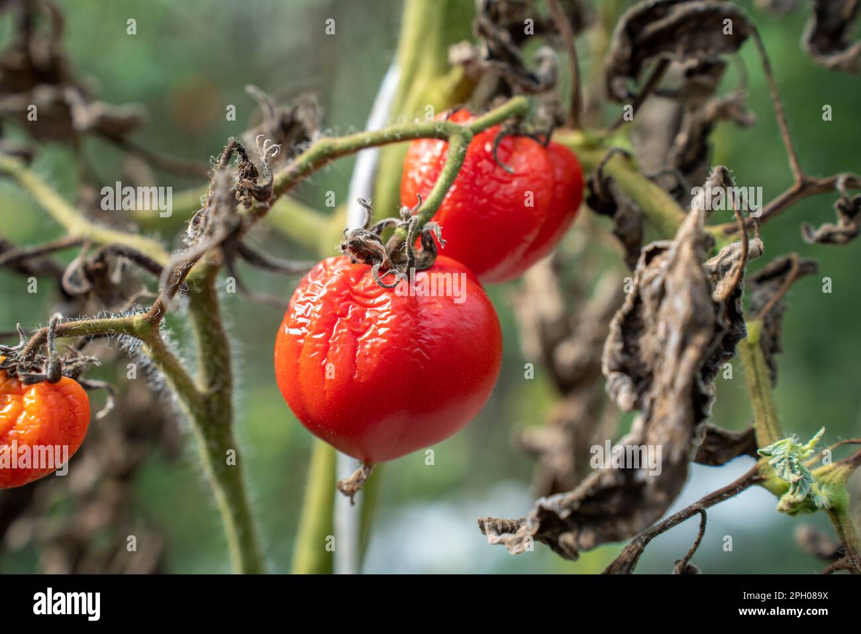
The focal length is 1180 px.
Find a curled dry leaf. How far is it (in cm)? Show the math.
Position in the image: (652, 384)
Edges: (576, 556), (728, 174)
Size in pixels = √((728 − 576)² + (556 − 174)²) = 411 px
Actual size ≈ 8.9 cm
Distance from the camera = focal length × actual size / size in pixels = 1180 × 8.9 / 411 = 25.6 cm
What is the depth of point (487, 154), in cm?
30.9
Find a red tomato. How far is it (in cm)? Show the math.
Position in the image: (387, 358)
Edges: (275, 366), (500, 347)
Size in pixels = √((500 − 275)² + (366 − 347)²) = 226 px
Actual size ≈ 5.4 cm
Distance from the camera = focal length × actual size / size in pixels = 1180 × 5.4 / 226 = 28.2 cm
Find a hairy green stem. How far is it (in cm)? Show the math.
Position in the image: (220, 421)
Edges: (199, 269), (243, 571)
Size in pixels = √((243 − 199)² + (571 − 269)²) = 305 px
Actual size ≈ 8.1 cm
Distance from the camera = focal length × actual size / size in pixels = 1180 × 8.1 / 305 = 31.3 cm
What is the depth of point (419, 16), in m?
0.383
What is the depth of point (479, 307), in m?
0.282
